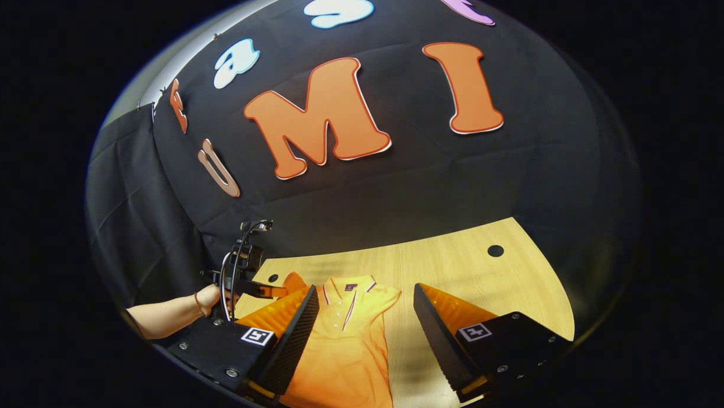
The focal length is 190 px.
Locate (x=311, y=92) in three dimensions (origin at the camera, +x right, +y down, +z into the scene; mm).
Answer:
(-127, -323, 393)

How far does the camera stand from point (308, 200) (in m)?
0.608

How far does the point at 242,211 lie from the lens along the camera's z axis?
70.1 centimetres

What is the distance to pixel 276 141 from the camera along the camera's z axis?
49.2 cm

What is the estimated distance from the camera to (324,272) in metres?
0.656

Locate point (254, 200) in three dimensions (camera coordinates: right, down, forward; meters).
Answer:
(-0.418, -0.017, 0.651)

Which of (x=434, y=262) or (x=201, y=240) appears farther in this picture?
(x=201, y=240)

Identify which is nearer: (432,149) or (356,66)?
(356,66)

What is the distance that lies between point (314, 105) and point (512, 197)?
2.228 feet

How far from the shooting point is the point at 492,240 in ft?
1.659

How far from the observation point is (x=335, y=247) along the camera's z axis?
0.724 m

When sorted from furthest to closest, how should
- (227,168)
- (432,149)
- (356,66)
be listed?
(227,168), (432,149), (356,66)

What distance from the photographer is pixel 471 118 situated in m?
0.365

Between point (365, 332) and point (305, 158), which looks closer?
point (365, 332)

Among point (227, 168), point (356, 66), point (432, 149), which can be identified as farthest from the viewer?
point (227, 168)

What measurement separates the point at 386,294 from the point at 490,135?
57.5 centimetres

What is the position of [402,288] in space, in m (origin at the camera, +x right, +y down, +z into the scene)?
(0.118, 0.275, 0.489)

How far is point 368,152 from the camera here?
0.476 m

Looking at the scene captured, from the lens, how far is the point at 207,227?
756 mm

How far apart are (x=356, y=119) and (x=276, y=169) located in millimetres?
310

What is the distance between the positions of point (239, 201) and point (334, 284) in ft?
1.763

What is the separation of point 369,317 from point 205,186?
2.994 feet

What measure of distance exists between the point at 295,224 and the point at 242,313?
494 millimetres
